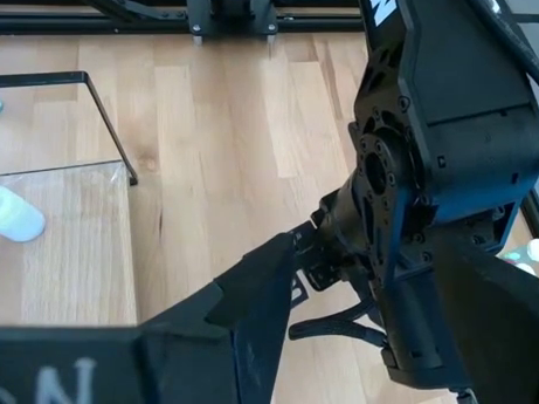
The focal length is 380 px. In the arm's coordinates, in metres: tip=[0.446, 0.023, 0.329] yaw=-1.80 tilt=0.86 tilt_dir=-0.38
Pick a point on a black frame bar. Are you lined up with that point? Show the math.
Black frame bar: at (56, 77)
Spot straight below the gripper: (275, 352)
Gap right in the picture ≈ -0.191 m
Gap up in the picture ≈ 0.172 m
Picture right, in the arm's axes = (cos(yaw), sin(yaw)) = (cos(-1.80), sin(-1.80)) = (-0.227, -0.974)
Picture up, in the arm's axes = (-sin(yaw), cos(yaw)) = (0.974, -0.227)
Move = gap right × picture right + gap up × picture up = -0.191 × (-0.227, -0.974) + 0.172 × (0.974, -0.227) = (0.211, 0.147) m
New position = tip + move = (0.446, 0.023) + (0.211, 0.147) = (0.657, 0.170) m
Distance to move = √(0.211² + 0.147²) = 0.257 m
Lined up (within 0.02 m)? 0.257 ≥ 0.02, so no
